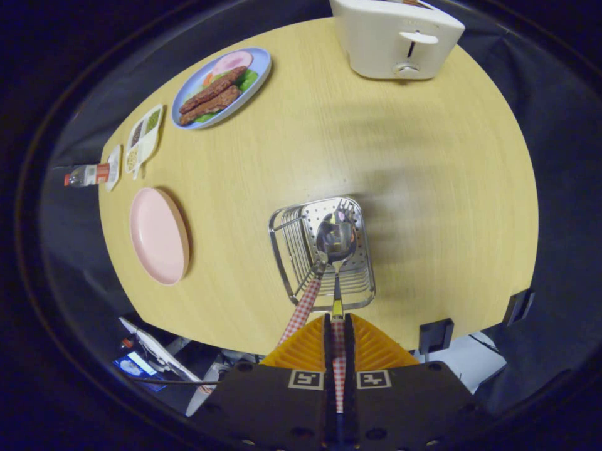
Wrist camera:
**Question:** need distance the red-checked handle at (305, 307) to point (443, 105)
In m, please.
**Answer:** About 0.34 m.

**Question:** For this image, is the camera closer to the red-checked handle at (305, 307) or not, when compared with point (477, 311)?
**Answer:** Yes.

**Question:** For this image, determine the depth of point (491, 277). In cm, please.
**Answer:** About 19 cm.

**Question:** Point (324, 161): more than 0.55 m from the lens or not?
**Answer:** No.

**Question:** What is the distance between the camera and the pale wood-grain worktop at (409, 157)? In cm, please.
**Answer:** About 21 cm.

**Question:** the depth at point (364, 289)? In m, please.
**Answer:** About 0.25 m.

